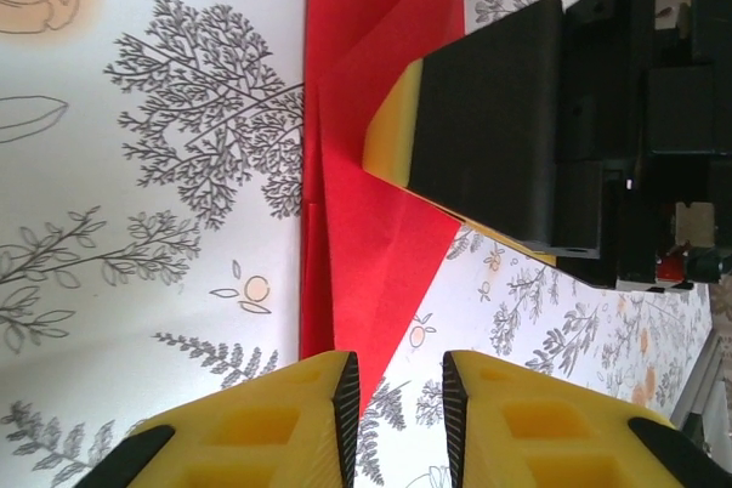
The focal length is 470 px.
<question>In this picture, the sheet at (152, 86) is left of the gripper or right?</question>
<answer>left</answer>
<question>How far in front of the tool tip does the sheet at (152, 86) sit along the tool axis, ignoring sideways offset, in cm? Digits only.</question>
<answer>4.5</answer>
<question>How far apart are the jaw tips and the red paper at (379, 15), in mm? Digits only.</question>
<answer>131</answer>
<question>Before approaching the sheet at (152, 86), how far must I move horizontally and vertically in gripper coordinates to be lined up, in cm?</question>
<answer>6.0 to the left, then 4.6 up</answer>
